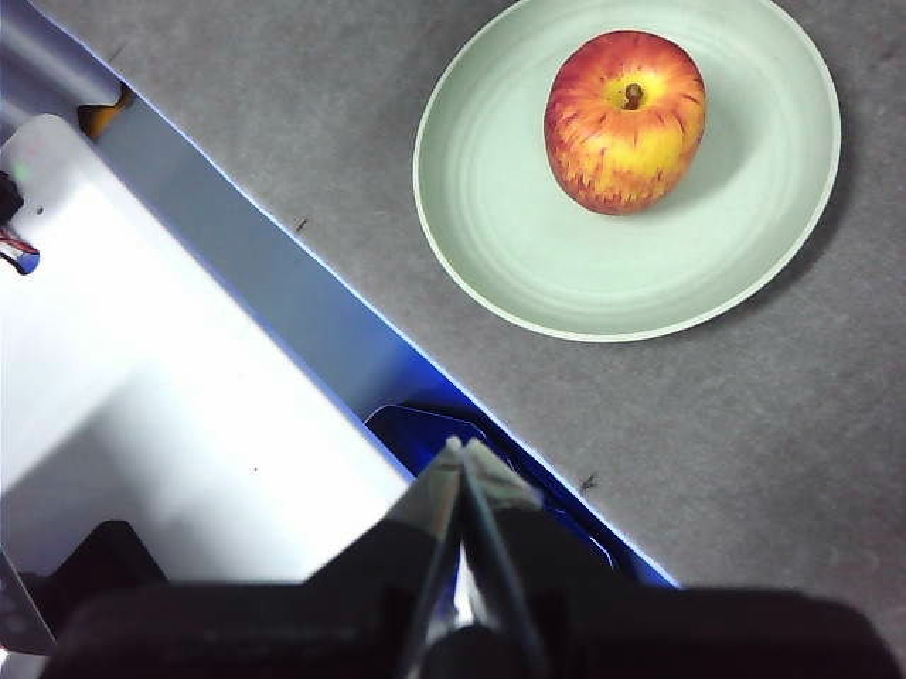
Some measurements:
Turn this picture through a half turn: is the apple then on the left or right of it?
Left.
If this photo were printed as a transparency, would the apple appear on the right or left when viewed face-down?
Left.
